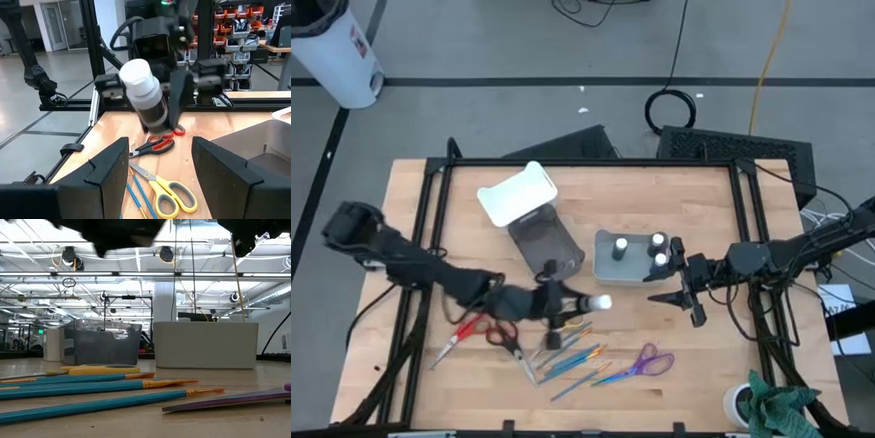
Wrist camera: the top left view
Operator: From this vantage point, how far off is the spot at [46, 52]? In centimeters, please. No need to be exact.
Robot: 561cm from the camera.
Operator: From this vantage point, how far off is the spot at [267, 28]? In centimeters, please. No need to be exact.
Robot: 205cm from the camera.
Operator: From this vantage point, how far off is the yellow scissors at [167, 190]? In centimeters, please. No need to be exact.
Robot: 37cm from the camera.
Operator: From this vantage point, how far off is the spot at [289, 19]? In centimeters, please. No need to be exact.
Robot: 180cm from the camera.
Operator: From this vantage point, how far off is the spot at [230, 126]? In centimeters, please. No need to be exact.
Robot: 57cm from the camera.
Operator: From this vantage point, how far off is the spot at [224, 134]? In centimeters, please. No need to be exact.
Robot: 54cm from the camera.
